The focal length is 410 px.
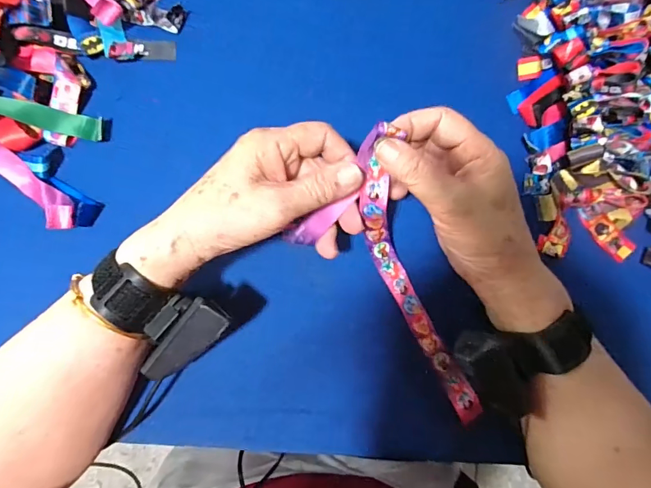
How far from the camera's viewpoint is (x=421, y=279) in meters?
0.36

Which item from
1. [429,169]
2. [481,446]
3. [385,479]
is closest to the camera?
[429,169]

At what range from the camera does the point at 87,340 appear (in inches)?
10.55

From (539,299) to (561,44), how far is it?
24.6 cm

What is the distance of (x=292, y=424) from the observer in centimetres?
34.0

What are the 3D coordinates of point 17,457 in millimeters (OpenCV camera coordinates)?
(-187, 130, 264)

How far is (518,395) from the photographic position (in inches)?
12.19

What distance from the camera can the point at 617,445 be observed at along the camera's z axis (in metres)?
0.28

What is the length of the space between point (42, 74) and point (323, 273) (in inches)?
11.83

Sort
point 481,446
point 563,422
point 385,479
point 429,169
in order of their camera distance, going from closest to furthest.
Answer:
point 429,169, point 563,422, point 481,446, point 385,479

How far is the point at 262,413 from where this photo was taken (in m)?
0.34

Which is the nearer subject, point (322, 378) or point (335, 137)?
point (335, 137)

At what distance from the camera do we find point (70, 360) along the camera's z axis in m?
0.27

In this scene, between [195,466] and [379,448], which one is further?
[195,466]

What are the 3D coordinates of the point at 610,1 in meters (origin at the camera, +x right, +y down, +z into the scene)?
(0.279, -0.237, 0.380)

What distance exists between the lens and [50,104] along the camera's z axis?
347mm

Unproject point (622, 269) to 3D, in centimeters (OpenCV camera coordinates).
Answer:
(28.8, 2.4, 38.9)

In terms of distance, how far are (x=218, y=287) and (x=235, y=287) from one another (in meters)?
0.01

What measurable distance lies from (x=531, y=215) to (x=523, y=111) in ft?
0.33

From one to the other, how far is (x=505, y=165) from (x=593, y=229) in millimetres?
166

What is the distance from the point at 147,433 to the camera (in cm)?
32.2

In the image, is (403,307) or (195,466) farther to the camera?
(195,466)

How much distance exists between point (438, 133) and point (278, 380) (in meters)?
0.23
